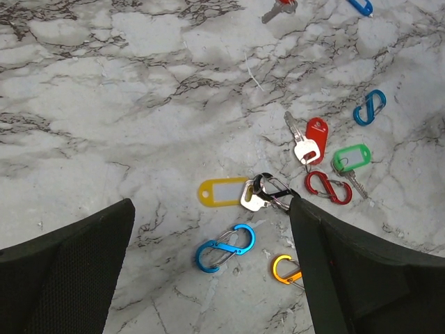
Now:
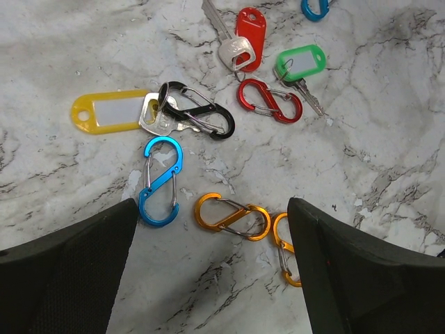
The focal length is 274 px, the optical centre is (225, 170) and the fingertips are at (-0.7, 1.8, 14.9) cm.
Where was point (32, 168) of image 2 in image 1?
[172, 228]
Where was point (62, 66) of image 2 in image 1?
[195, 159]
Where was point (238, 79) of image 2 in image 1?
[307, 170]
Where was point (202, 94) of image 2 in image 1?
[282, 182]
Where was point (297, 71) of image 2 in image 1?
[349, 164]
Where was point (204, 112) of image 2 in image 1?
[283, 195]
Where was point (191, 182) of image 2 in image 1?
[270, 245]
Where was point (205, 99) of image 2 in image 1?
[284, 185]
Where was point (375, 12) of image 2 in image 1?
[410, 117]
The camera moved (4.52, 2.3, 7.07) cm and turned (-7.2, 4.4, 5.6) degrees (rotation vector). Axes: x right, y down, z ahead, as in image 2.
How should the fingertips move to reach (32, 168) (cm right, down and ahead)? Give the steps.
Match in image 1: (172, 228)
Lens distortion: small
Without the rotation = (172, 228) rotated by (7.2, -4.4, -5.6) degrees = (155, 199)
Shift in x = 155 - 32 = 123 px
Pixels from centre = 155 - 225 = -70 px
Depth = (focal length × move right - pixels from centre × move ahead) / shift = (274 × 4.52 - (-70) × 7.07) / 123 = (1238.48 - (-494.9)) / 123 = 1733.38 / 123 = 14.1 cm
Right of the camera ≈ -10.1 cm
Down from the camera ≈ -0.1 cm
Offset = (right, down, depth) - fingertips = (-10.1, -0.1, 14.1) - (-0.7, 1.8, 14.9) = (-9.4, -1.9, -0.8) cm
Between the fingers? no
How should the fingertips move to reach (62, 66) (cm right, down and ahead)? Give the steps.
Match in image 1: (195, 159)
Lens distortion: small
Without the rotation = (195, 159) rotated by (7.2, -4.4, -5.6) degrees = (170, 128)
Shift in x = 170 - 62 = 108 px
Pixels from centre = 170 - 225 = -55 px
Depth = (focal length × move right - pixels from centre × move ahead) / shift = (274 × 4.52 - (-55) × 7.07) / 108 = (1238.48 - (-388.85)) / 108 = 1627.33 / 108 = 15.1 cm
Right of the camera = (x - centre x) × depth / focal length = (62 - 225) × 15.1 / 274 = -9.0 cm
Down from the camera = (y - centre y) × depth / focal length = (66 - 170) × 15.1 / 274 = -5.7 cm
Offset = (right, down, depth) - fingertips = (-9.0, -5.7, 15.1) - (-0.7, 1.8, 14.9) = (-8.3, -7.5, 0.2) cm
Between the fingers? no
